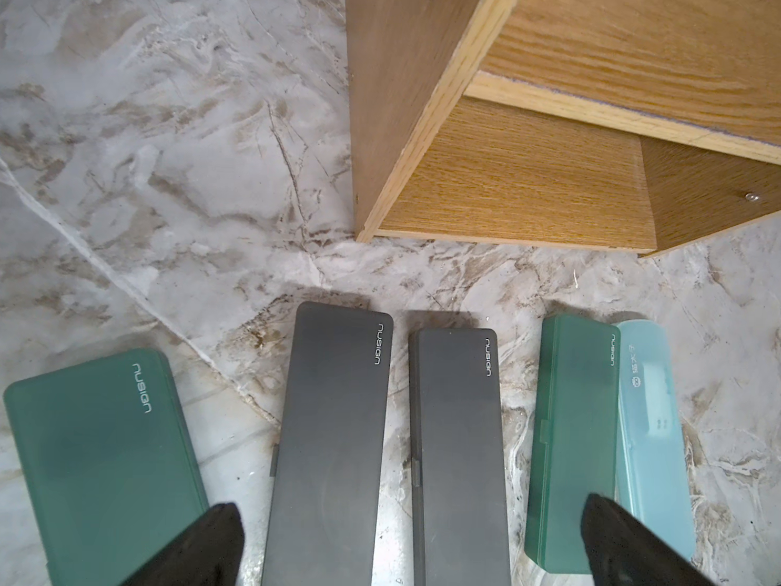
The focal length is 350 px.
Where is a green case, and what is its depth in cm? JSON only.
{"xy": [578, 369], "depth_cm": 30.8}
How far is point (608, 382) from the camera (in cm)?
31.7
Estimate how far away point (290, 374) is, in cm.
23.0
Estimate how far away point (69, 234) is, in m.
0.22
